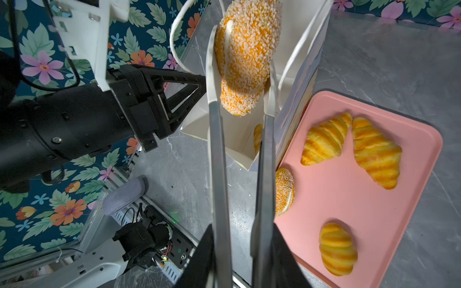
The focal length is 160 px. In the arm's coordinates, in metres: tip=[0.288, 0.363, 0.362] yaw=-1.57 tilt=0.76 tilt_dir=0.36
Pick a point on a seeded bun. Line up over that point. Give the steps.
Seeded bun: pixel (244, 62)
Going straight down, the gripper lands at: (239, 231)
Offset right in the image ≈ 0.005 m
Offset up in the image ≈ 0.102 m
Image right, in the arm's axes = (cos(yaw), sin(yaw)) = (cos(-1.57), sin(-1.57)) = (0.001, -1.000)
Image up, in the arm's axes = (-sin(yaw), cos(yaw)) = (1.000, 0.001)
Move = offset right × image right + offset up × image up = 0.005 × (0.001, -1.000) + 0.102 × (1.000, 0.001) = (0.102, -0.005) m
Target = tip + move = (0.288, 0.363) + (0.102, -0.005) = (0.390, 0.358) m
Distance to move = √(0.102² + (-0.005)²) = 0.102 m
Lined up already (within 0.02 m)? 0.102 ≥ 0.02, so no
